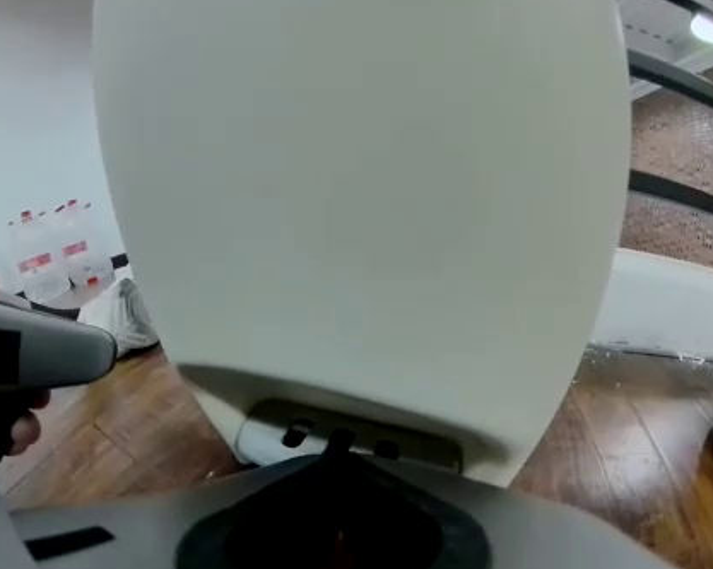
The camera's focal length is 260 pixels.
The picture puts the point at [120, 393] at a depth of 0.20 m.
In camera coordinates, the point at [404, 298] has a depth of 0.06 m.
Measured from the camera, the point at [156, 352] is 0.29 m away.
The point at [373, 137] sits 0.05 m from the camera.
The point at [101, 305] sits 0.25 m from the camera.
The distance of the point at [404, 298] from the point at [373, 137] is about 0.03 m.
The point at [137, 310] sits 0.27 m from the camera.
